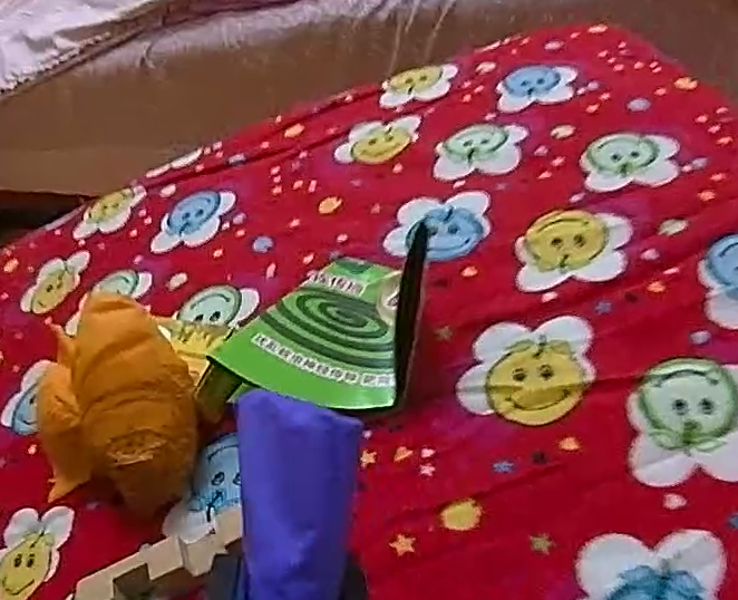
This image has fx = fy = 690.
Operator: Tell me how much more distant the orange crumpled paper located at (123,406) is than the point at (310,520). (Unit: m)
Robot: about 0.078 m
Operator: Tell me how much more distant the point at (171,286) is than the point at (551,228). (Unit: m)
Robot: about 0.045 m
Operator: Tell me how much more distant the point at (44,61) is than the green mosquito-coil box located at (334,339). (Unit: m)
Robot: about 0.951 m
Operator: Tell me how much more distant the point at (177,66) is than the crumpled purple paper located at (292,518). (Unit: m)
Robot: about 0.889 m
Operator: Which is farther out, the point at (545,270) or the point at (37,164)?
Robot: the point at (37,164)
